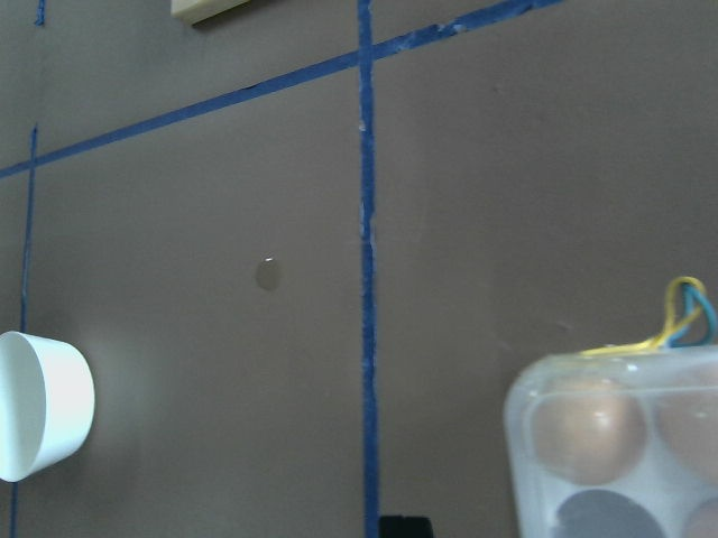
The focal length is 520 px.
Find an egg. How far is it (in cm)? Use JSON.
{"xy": [587, 420], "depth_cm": 20.3}
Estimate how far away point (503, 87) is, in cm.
27.3
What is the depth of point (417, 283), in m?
0.291
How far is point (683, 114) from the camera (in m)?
0.228
